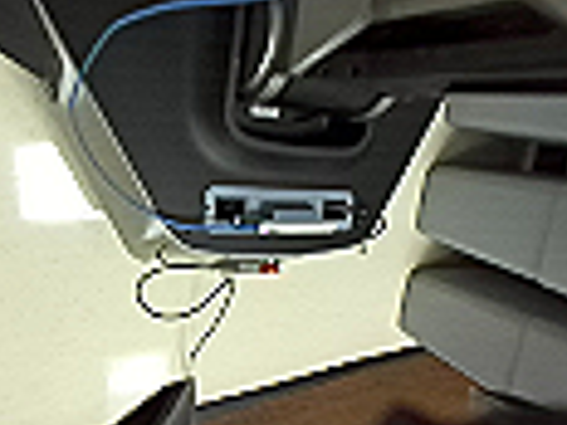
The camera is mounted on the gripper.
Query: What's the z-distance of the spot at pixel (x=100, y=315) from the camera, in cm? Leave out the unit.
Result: 83.3
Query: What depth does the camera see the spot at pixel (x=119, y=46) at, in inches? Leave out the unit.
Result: 16.7
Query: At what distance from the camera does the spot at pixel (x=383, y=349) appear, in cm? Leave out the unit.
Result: 133.4
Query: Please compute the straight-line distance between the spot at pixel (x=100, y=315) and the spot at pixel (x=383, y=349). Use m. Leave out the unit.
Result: 0.844
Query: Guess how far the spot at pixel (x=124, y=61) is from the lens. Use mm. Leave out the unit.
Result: 429
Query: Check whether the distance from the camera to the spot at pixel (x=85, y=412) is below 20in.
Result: no
